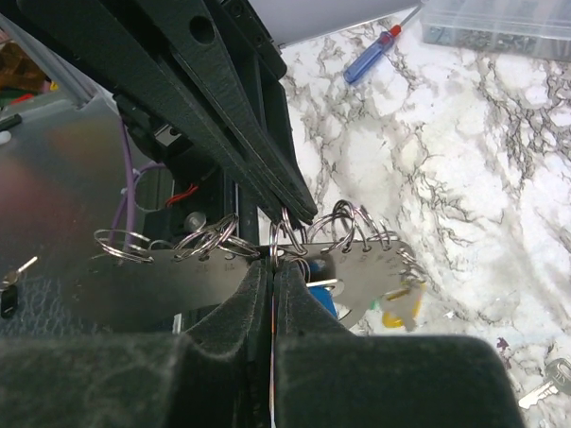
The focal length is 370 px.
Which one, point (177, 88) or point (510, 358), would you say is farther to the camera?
point (510, 358)

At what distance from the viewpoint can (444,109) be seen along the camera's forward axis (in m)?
0.456

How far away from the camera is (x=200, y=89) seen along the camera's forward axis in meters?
0.141

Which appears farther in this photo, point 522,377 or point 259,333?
point 522,377

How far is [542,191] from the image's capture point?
36.4cm

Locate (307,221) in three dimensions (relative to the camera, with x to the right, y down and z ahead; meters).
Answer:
(0.009, 0.003, 0.155)

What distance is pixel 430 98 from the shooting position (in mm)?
472

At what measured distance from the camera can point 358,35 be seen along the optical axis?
1.926 ft

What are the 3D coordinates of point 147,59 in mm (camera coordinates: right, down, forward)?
(-49, -55, 133)

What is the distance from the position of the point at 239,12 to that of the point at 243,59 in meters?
0.019

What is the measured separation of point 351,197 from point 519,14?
32.2 centimetres

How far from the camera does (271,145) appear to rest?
0.480ft

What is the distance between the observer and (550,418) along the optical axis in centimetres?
26.8

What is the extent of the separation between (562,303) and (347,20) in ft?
1.821

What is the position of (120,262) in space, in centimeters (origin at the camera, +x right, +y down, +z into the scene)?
(-6.0, 1.7, 13.4)

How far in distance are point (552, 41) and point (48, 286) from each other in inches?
27.33

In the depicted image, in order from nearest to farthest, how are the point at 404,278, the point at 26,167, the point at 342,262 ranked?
the point at 342,262, the point at 404,278, the point at 26,167

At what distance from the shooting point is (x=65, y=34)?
12.6 cm

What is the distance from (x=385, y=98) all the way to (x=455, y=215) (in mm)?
201

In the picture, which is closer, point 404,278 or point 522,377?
point 404,278

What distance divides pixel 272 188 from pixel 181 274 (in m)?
0.048

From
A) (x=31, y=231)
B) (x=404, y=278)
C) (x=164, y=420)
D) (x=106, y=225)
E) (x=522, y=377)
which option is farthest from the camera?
(x=31, y=231)

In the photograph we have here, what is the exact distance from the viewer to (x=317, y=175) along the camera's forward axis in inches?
18.01
